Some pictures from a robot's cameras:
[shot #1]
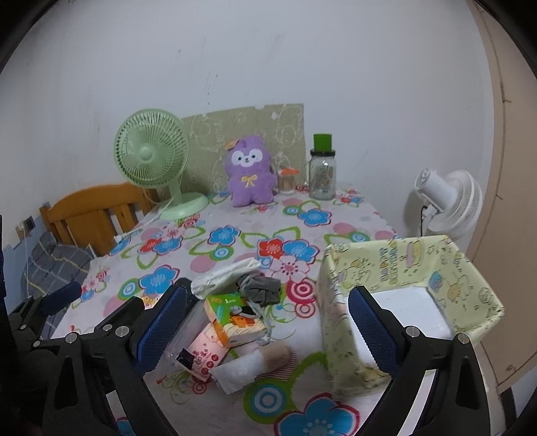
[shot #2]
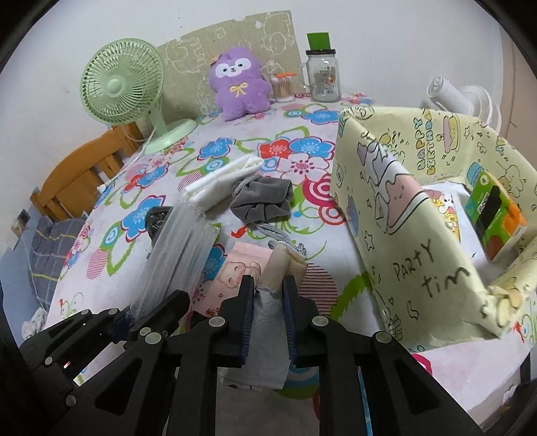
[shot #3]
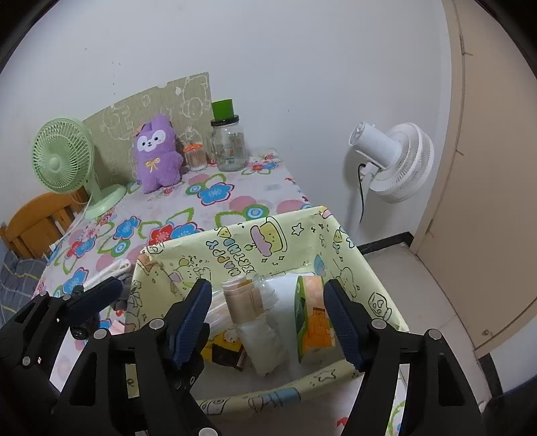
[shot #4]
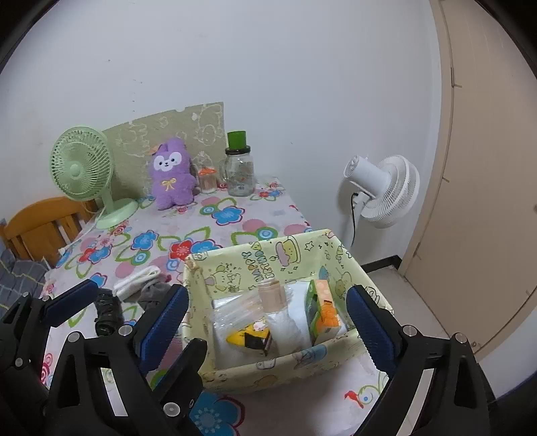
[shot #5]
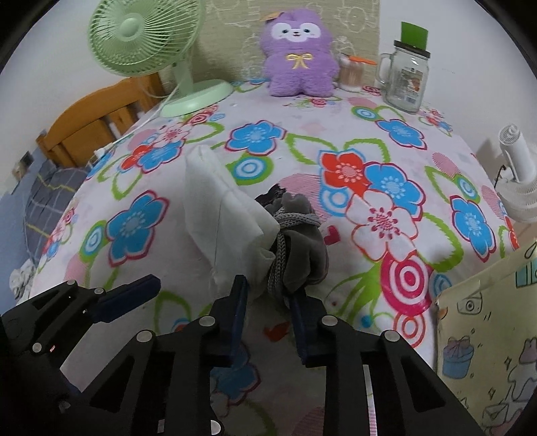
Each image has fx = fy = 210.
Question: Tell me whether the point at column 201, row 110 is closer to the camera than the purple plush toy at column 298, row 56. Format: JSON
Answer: {"value": false}

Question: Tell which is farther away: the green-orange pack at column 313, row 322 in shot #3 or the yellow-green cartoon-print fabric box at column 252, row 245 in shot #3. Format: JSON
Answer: {"value": "yellow-green cartoon-print fabric box"}

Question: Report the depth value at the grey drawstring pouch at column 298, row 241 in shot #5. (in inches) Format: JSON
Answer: {"value_in": 3.9}

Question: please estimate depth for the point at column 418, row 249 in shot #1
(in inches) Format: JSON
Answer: {"value_in": 8.9}

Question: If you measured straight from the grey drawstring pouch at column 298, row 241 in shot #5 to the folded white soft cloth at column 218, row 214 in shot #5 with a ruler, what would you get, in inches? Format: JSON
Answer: {"value_in": 1.7}

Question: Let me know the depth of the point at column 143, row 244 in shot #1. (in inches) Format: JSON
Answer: {"value_in": 17.8}

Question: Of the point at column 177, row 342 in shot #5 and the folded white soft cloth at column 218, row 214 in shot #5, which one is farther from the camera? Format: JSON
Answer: {"value": "folded white soft cloth at column 218, row 214 in shot #5"}

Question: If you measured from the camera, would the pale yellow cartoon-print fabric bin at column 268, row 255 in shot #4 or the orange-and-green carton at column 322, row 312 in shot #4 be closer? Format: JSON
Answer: {"value": "orange-and-green carton"}

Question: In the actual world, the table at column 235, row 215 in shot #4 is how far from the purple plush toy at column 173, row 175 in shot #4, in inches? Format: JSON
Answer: {"value_in": 8.9}

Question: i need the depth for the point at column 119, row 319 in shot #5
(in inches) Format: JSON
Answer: {"value_in": 5.1}

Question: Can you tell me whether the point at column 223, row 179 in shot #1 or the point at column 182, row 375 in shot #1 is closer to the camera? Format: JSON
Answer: {"value": "point at column 182, row 375 in shot #1"}

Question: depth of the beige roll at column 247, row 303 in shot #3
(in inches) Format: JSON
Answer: {"value_in": 6.3}

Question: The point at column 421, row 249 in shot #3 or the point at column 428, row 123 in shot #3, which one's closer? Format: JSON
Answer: {"value": "point at column 428, row 123 in shot #3"}

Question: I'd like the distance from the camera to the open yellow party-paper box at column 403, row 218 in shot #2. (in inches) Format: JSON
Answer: {"value_in": 2.9}

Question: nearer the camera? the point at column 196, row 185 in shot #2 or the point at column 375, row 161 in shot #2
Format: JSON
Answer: {"value": "point at column 375, row 161 in shot #2"}

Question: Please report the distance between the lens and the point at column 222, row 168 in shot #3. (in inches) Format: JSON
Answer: {"value_in": 20.2}

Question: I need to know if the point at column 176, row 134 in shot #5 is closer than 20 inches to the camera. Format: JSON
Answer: {"value": true}

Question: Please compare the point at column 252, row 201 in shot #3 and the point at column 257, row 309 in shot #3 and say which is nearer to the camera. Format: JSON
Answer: {"value": "point at column 257, row 309 in shot #3"}

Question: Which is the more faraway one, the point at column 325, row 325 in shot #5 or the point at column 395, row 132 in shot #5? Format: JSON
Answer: {"value": "point at column 395, row 132 in shot #5"}

